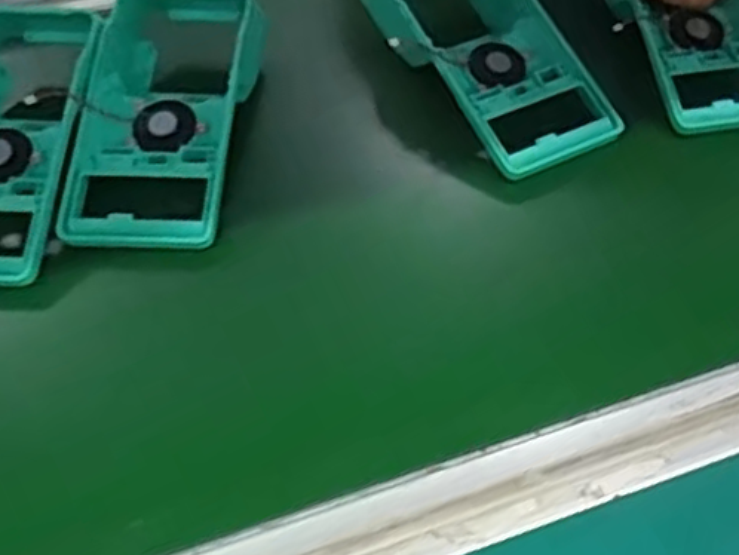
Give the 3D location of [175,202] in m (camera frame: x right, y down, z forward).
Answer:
(-0.105, -0.041, 0.498)

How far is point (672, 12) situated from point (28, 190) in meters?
0.397

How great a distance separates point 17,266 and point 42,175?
52 millimetres

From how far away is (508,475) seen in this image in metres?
0.358

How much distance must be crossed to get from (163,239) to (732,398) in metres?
0.284

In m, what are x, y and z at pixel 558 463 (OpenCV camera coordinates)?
(0.078, 0.077, 0.361)

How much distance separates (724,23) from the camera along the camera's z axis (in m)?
0.546

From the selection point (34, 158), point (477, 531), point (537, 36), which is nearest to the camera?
point (477, 531)

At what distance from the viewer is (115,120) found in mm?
504

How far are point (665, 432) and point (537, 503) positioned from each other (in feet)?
0.216

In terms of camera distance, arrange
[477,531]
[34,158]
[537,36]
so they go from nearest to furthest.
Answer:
1. [477,531]
2. [34,158]
3. [537,36]

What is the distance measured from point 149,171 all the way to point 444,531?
255mm

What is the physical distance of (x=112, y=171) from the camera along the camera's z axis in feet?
1.599

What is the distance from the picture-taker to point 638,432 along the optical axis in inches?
14.64

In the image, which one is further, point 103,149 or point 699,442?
point 103,149

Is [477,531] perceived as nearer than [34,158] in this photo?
Yes

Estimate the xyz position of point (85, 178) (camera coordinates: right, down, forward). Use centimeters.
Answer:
(-14.9, -5.2, 48.5)

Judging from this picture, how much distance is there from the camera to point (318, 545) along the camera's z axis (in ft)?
1.148

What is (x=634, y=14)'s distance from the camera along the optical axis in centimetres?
53.8

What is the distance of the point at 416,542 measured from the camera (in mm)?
347

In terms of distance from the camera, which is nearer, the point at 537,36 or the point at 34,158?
the point at 34,158

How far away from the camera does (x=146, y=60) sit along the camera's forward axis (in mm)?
559
